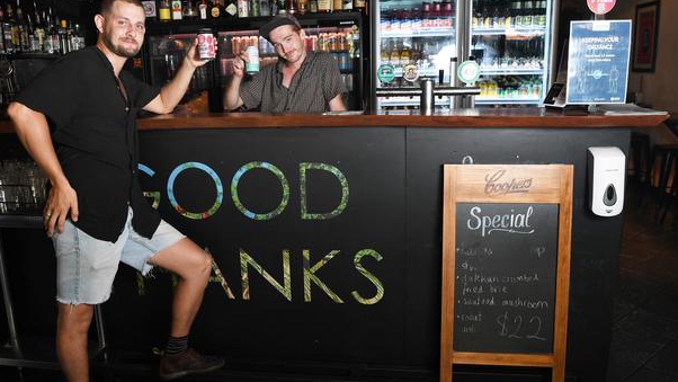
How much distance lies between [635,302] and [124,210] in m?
3.05

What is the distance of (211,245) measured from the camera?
260 centimetres

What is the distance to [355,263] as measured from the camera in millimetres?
2525

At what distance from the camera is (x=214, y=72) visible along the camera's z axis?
5396mm

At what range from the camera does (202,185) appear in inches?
101

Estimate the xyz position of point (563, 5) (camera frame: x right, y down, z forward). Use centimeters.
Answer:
(428, -354, 1080)

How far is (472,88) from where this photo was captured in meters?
2.70

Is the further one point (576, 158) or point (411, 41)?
point (411, 41)

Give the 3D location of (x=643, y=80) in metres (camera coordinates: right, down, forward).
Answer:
(4.03, -1.46, 7.52)

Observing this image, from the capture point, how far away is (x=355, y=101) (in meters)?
5.06

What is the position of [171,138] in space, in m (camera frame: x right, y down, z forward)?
(-0.75, -0.24, 2.54)

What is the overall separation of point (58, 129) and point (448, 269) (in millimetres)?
1591

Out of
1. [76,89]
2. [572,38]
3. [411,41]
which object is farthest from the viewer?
[411,41]

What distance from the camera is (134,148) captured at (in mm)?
2206

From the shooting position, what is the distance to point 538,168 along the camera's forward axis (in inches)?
89.8

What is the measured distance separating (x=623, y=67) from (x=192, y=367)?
2.21 m

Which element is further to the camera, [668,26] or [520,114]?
[668,26]

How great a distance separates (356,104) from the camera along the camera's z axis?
5.06m

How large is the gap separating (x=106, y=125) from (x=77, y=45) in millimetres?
3773

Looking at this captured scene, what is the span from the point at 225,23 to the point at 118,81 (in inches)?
123

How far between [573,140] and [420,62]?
306 centimetres

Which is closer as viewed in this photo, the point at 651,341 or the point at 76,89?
the point at 76,89

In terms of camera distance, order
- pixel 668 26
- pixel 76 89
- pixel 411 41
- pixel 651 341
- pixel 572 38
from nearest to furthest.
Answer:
pixel 76 89, pixel 572 38, pixel 651 341, pixel 411 41, pixel 668 26
